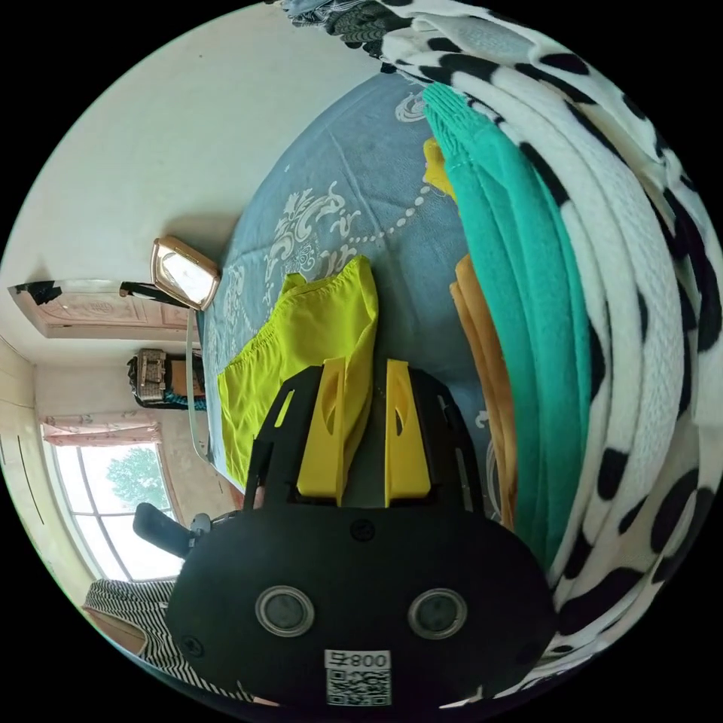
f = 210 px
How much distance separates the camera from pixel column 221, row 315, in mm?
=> 752 mm
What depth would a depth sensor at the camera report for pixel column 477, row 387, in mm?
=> 159 mm
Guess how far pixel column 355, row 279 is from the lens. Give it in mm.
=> 224 mm
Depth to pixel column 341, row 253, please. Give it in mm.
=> 271 mm
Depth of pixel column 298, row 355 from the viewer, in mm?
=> 270 mm
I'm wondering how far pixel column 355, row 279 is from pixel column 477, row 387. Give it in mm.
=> 167 mm
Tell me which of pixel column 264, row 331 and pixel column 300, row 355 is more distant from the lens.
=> pixel column 264, row 331
